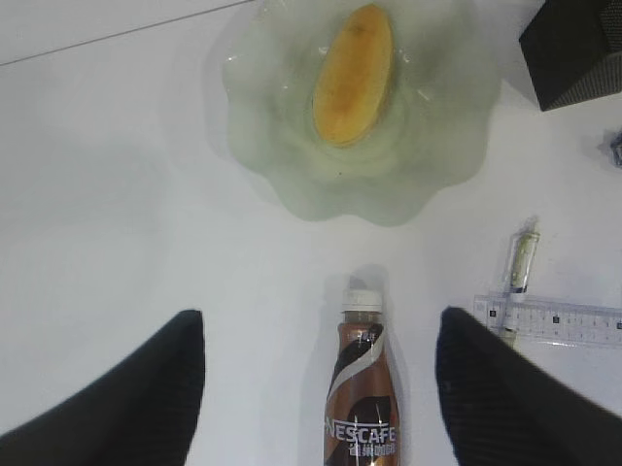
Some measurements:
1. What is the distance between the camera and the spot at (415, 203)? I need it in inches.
About 14.7 inches
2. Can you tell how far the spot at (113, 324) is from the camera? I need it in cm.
About 42.1 centimetres
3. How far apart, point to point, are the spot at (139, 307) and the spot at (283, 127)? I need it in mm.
About 203 millimetres
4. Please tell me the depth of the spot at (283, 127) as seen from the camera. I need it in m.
About 0.429 metres
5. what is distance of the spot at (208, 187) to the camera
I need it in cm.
About 43.5 centimetres
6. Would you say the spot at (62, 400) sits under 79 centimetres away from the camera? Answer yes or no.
Yes
